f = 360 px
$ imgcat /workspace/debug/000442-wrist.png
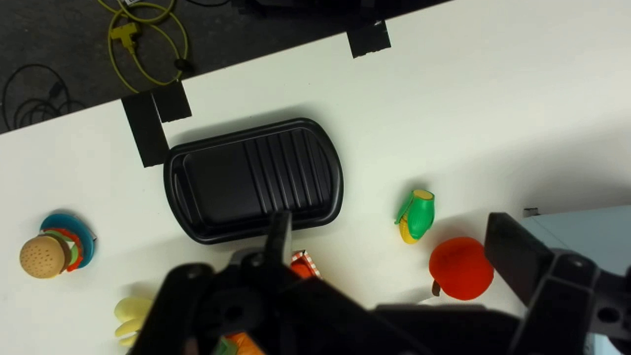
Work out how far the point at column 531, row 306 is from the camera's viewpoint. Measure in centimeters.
~8.8 centimetres
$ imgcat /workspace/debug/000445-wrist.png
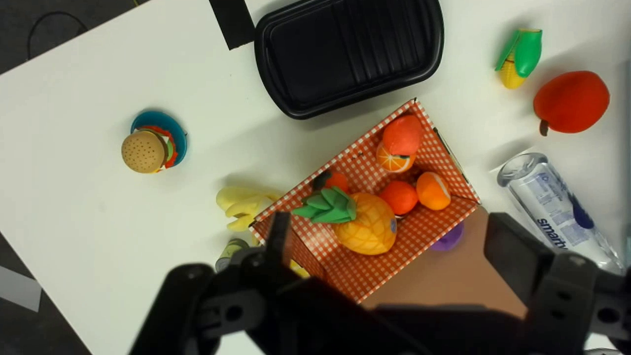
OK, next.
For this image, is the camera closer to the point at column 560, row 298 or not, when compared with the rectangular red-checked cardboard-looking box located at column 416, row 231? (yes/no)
yes
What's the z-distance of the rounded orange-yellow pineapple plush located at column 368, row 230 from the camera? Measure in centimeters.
~47.4 centimetres
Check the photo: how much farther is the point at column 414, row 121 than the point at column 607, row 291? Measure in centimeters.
~35.4 centimetres
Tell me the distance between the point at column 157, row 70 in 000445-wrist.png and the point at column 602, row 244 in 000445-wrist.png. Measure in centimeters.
~72.3 centimetres
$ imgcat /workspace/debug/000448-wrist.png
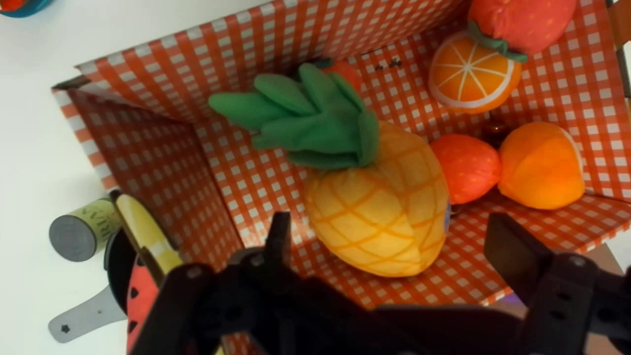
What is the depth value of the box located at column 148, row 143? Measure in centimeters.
~18.8 centimetres
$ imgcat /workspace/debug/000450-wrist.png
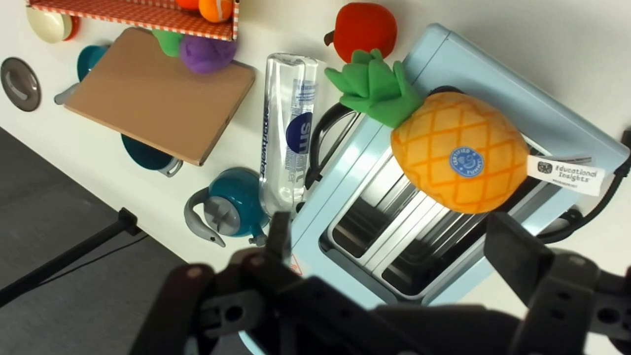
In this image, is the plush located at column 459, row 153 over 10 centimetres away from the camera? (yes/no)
yes
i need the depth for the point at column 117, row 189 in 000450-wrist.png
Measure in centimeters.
~78.5 centimetres
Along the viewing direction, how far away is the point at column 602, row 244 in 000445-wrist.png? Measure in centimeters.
~53.2 centimetres
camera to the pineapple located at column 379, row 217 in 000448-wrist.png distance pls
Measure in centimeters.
~17.8 centimetres
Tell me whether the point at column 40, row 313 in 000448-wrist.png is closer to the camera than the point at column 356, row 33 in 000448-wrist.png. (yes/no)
no
